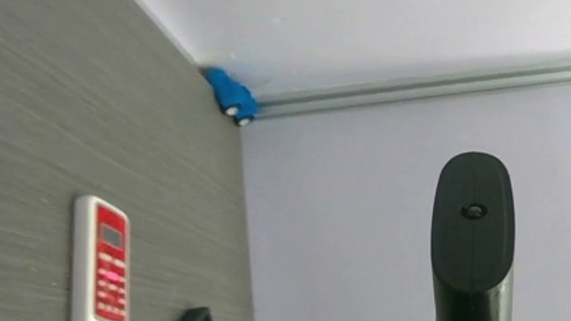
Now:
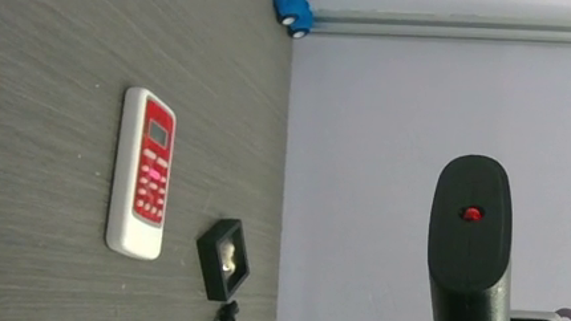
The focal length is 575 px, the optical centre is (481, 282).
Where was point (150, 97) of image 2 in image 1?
[100, 203]
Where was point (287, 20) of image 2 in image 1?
[230, 110]
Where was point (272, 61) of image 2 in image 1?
[222, 151]
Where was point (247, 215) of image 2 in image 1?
[215, 302]
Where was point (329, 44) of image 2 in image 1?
[275, 126]
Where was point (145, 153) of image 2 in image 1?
[100, 256]
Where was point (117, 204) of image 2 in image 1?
[78, 310]
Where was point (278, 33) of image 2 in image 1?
[223, 124]
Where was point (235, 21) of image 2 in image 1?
[179, 120]
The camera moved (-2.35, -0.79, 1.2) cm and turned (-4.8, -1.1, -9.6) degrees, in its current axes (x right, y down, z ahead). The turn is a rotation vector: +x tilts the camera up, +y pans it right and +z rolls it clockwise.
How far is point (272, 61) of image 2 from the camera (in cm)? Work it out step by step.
Match in image 1: (222, 151)
Lens distortion: small
With the camera's turn undone = (222, 151) rotated by (4.8, 1.1, 9.6) degrees = (258, 59)
Shift in x = 258 - 272 = -14 px
Pixels from centre = 258 - 481 = -223 px
Depth = (focal length × move right - pixels from centre × move ahead) / shift = (575 × (-2.35) - (-223) × 1.2) / (-14) = (-1351.25 - (-267.6)) / (-14) = -1083.65 / (-14) = 77.4 cm
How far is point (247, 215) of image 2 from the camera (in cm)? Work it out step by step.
Match in image 1: (215, 302)
Lens distortion: small
With the camera's turn undone = (215, 302) rotated by (4.8, 1.1, 9.6) degrees = (232, 211)
Shift in x = 232 - 247 = -15 px
Pixels from centre = 232 - 481 = -249 px
Depth = (focal length × move right - pixels from centre × move ahead) / shift = (575 × (-2.35) - (-249) × 1.2) / (-15) = (-1351.25 - (-298.8)) / (-15) = -1052.45 / (-15) = 70.2 cm
